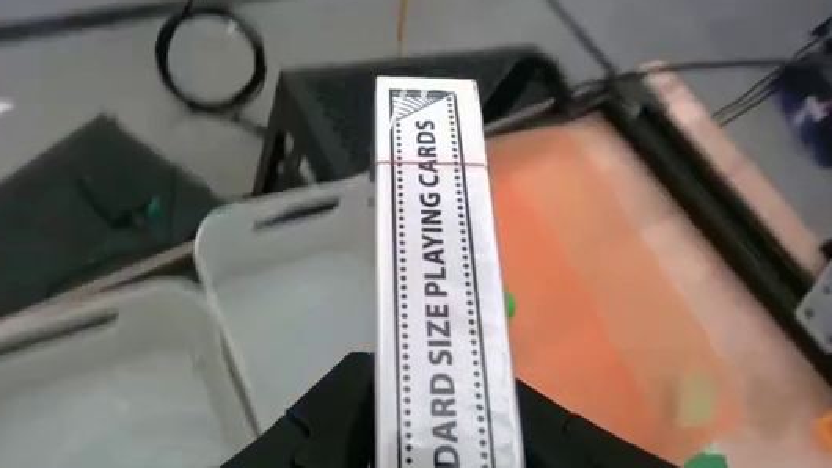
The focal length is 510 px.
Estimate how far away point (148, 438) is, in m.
0.277
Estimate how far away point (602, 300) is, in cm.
42.8
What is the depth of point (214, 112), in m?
1.357
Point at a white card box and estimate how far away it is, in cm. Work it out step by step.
Location: (440, 305)
Opposite edges: (378, 315), (505, 315)
Size in the image = 505 - 378 = 127 px
True size ≈ 1.7 cm
Depth = focal length · true size / size in the image = 510 · 1.7 / 127 = 6.8 cm
